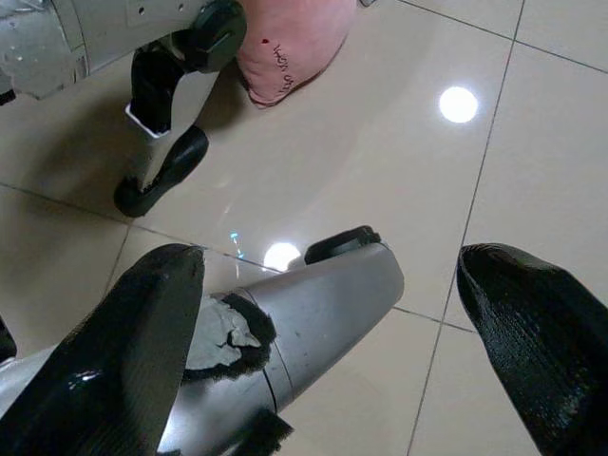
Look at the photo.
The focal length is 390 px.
Question: Let me know the depth of the spot at pixel 165,256.
Answer: Approximately 8.7 centimeters

Question: Can you tell if the spot at pixel 214,162 is more than 160 centimeters away from the camera?
Answer: No

Question: The spot at pixel 505,70 closer than 160 centimeters to the lens?
Answer: Yes

Question: What's the depth of the spot at pixel 416,346 in this frame?
Answer: Approximately 65.0 centimeters

Question: Of the two, the spot at pixel 172,394 and the spot at pixel 267,203, which is closest to the camera?
Answer: The spot at pixel 172,394

